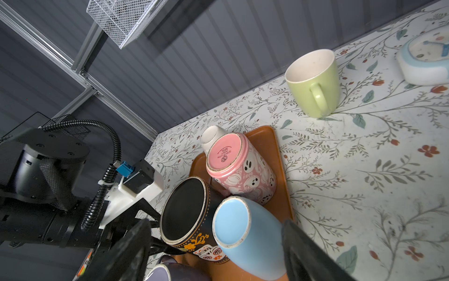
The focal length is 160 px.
the move from the light green mug at pixel x=321, y=77 to the light blue mug at pixel x=247, y=228 in camera left/right, up/down, forward/back?
A. left: 14.0 cm, up: 18.9 cm, back: 8.2 cm
B. right: 14.0 cm, down: 18.9 cm, back: 8.2 cm
C. right: 14.0 cm, up: 18.9 cm, back: 8.2 cm
D. left: 14.0 cm, down: 18.9 cm, back: 8.2 cm
Answer:
D. left: 14.0 cm, down: 18.9 cm, back: 8.2 cm
With respect to the light blue mug at pixel x=247, y=228, what is the relative position of the pink mug at pixel x=237, y=167 along the camera's left/right, up/down and forward/back axes?
A. left: 0.3 cm, up: 5.5 cm, forward: 5.4 cm
B. left: 0.3 cm, down: 5.5 cm, forward: 5.4 cm
Answer:
A. left: 0.3 cm, up: 5.5 cm, forward: 5.4 cm
For grasp planning: is the width of the pink mug at pixel x=237, y=167 less than 15 cm?
A. Yes
B. No
Answer:
A. Yes
